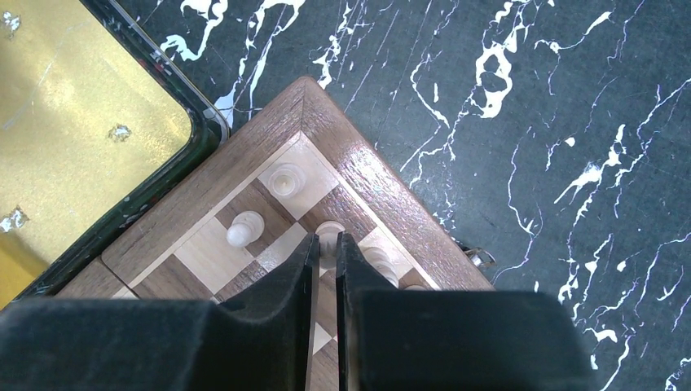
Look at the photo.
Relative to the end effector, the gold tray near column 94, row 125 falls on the left.
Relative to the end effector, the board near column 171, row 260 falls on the left.
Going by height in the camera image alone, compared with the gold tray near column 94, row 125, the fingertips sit lower.
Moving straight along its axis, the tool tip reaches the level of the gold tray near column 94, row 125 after 7.4 centimetres.
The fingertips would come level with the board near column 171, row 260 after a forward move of 1.2 centimetres.
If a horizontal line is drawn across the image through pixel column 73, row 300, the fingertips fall above it.
